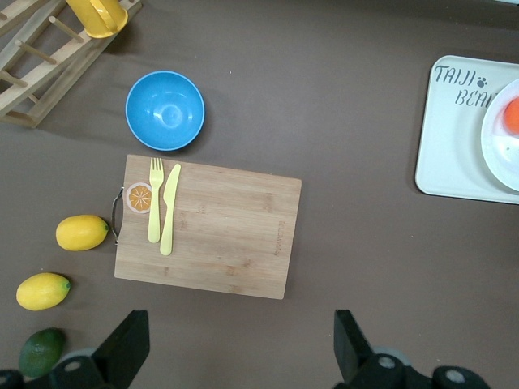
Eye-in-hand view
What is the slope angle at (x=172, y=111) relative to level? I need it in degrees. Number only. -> 7
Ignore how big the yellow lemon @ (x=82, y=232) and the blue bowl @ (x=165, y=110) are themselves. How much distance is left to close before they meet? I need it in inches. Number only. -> 6
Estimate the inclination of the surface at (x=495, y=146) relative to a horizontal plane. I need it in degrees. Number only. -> 1
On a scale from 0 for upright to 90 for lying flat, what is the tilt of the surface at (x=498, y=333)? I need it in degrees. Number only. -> 90
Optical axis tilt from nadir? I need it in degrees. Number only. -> 5
